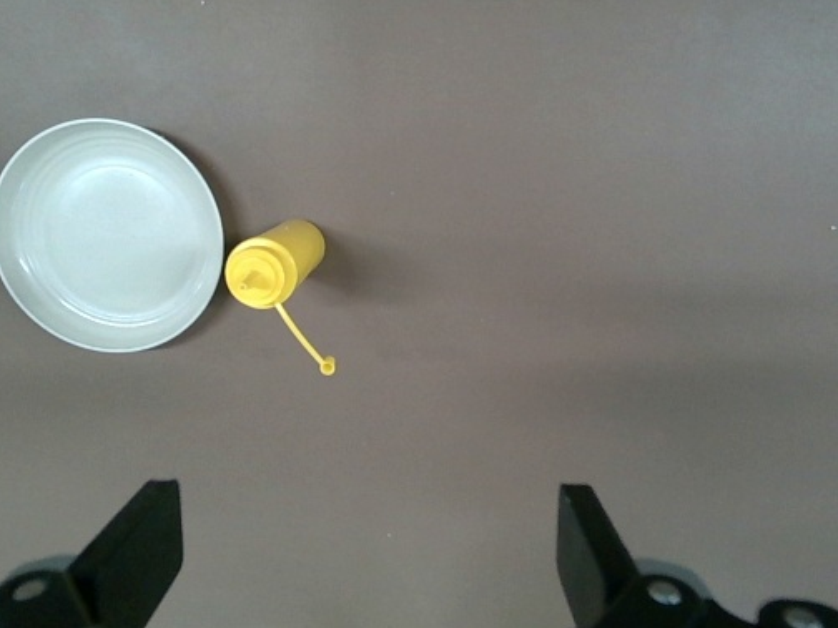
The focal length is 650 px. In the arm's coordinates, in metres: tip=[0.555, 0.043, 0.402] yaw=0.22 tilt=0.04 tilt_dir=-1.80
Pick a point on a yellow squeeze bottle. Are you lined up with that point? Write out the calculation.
Yellow squeeze bottle: pixel (271, 263)
Spot straight below the gripper: (409, 263)
Offset right in the picture ≈ -0.085 m
Offset up in the picture ≈ 0.023 m
Picture right, in the arm's axes = (cos(yaw), sin(yaw)) = (cos(0.22), sin(0.22)) = (0.976, 0.218)
Picture up, in the arm's axes = (-sin(yaw), cos(yaw)) = (-0.218, 0.976)
Move = offset right × picture right + offset up × picture up = -0.085 × (0.976, 0.218) + 0.023 × (-0.218, 0.976) = (-0.088, 0.004) m
New position = tip + move = (0.555, 0.043) + (-0.088, 0.004) = (0.467, 0.047) m
Length of the move = √((-0.088)² + 0.004²) = 0.088 m
Lined up (within 0.02 m)? 0.088 ≥ 0.02, so no
